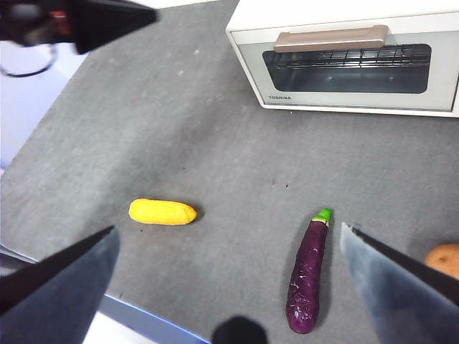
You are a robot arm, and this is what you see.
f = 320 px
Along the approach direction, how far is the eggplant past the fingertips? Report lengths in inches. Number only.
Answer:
8.7
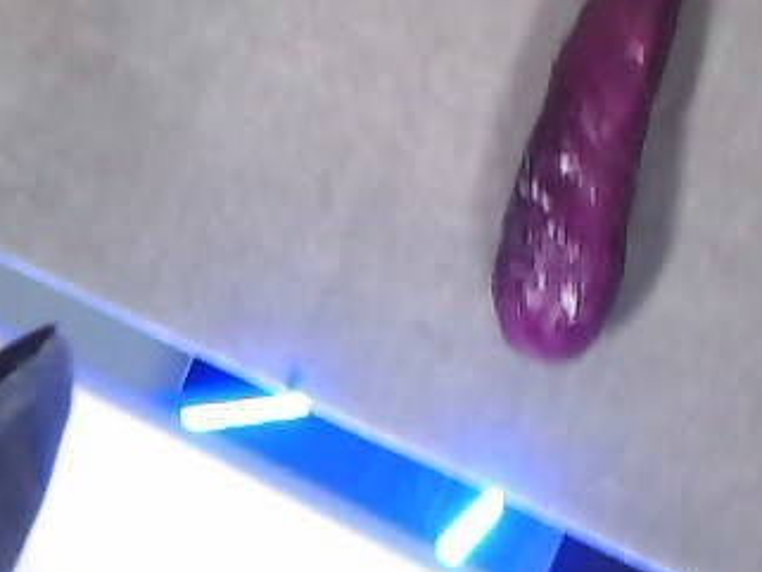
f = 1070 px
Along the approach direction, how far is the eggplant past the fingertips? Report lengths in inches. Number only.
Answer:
7.6
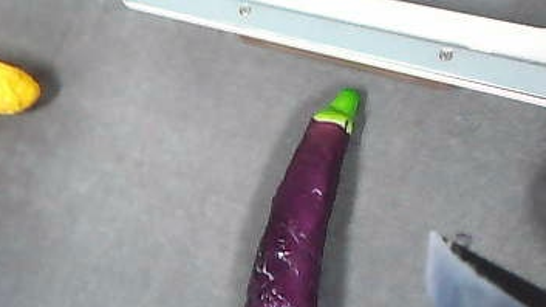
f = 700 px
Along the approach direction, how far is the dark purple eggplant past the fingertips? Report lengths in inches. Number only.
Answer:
8.7
